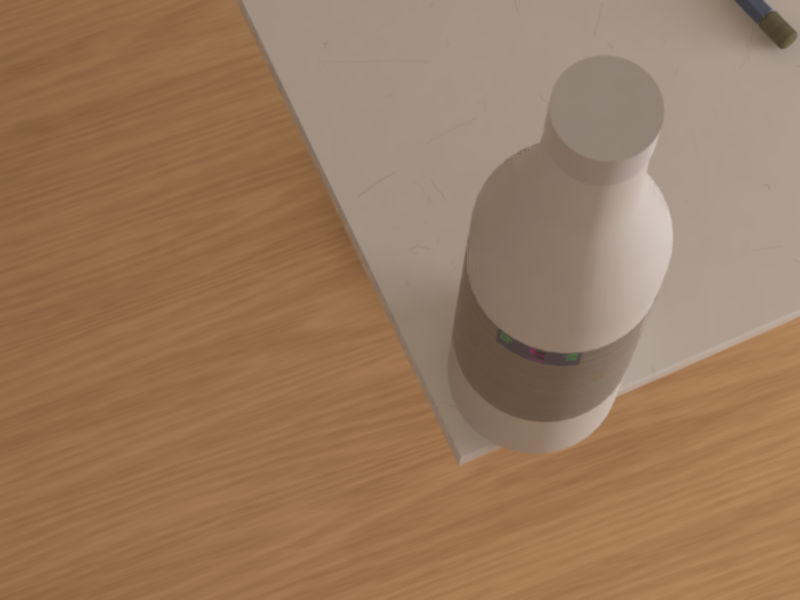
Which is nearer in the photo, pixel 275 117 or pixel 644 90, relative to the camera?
pixel 644 90

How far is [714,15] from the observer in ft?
2.96

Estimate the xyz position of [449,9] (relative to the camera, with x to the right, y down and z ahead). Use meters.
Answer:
(0.018, -0.106, 0.900)

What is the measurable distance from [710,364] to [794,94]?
147 mm

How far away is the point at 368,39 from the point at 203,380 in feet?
0.57

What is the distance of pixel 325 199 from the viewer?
1.02m

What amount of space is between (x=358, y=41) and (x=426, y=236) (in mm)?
79

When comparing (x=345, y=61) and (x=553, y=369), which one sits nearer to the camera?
(x=553, y=369)

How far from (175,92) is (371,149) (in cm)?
17.4

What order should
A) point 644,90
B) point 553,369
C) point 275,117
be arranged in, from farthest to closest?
point 275,117 → point 553,369 → point 644,90

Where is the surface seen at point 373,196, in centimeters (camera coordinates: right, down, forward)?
(-0.9, -3.7, 87.6)

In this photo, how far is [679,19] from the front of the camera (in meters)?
0.90

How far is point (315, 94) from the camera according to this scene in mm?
888

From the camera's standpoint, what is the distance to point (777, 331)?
39.55 inches

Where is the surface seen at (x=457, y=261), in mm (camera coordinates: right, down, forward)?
(20, -14, 869)

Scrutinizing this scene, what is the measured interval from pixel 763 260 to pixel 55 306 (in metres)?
0.30

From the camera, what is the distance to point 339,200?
875 millimetres

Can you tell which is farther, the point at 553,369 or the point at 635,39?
the point at 635,39

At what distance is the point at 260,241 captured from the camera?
1010 millimetres

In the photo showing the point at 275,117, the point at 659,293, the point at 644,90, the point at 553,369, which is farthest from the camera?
the point at 275,117

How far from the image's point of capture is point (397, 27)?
897 mm

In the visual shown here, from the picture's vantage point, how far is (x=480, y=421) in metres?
0.83

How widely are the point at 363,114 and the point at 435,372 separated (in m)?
0.10
